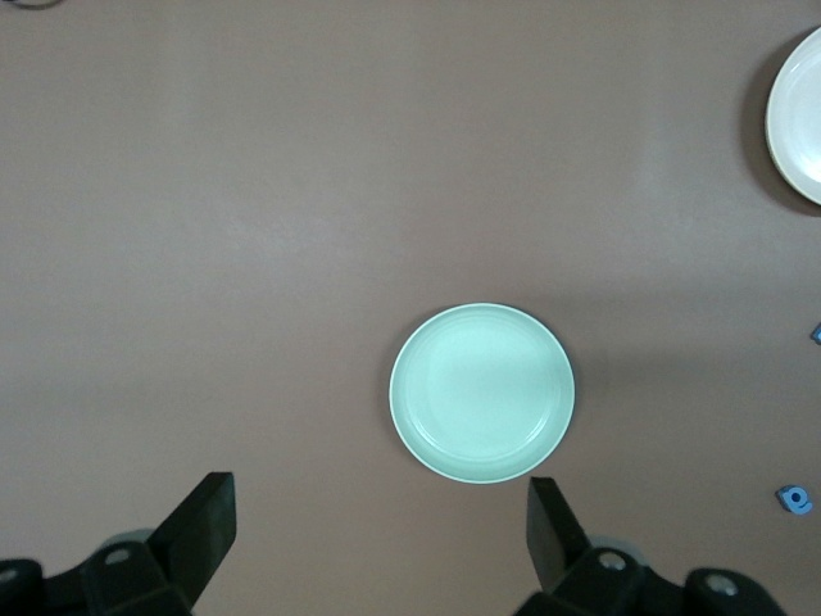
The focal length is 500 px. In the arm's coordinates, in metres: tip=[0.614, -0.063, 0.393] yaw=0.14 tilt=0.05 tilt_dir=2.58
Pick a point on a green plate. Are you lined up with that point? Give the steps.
Green plate: pixel (480, 390)
Where the gripper would land: (418, 348)
Offset right in the image ≈ 0.069 m
Offset up in the image ≈ -0.049 m
Image right, in the arm's axes = (cos(yaw), sin(yaw)) = (cos(0.14), sin(0.14)) = (0.990, 0.140)
Image up, in the arm's axes = (-sin(yaw), cos(yaw)) = (-0.140, 0.990)
Move = offset right · image right + offset up · image up = 0.069 · (0.990, 0.140) + (-0.049) · (-0.140, 0.990) = (0.075, -0.039) m
New position = tip + move = (0.614, -0.063) + (0.075, -0.039) = (0.689, -0.102) m
Distance to move = √(0.075² + (-0.039)²) = 0.085 m
Lined up (within 0.02 m)? 0.085 ≥ 0.02, so no
